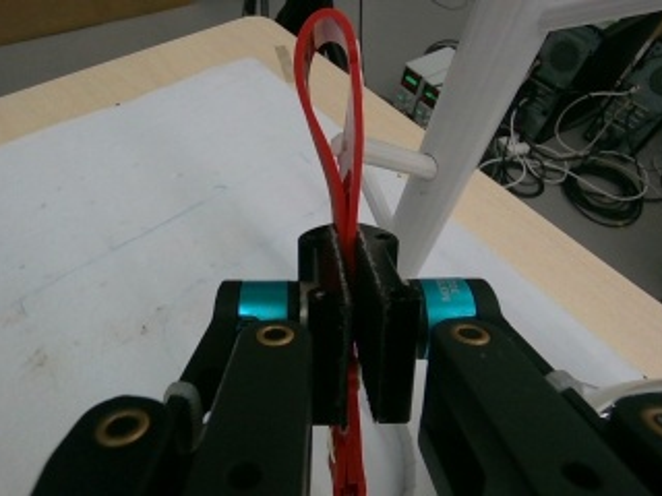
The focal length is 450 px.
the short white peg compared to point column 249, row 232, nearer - The short white peg.
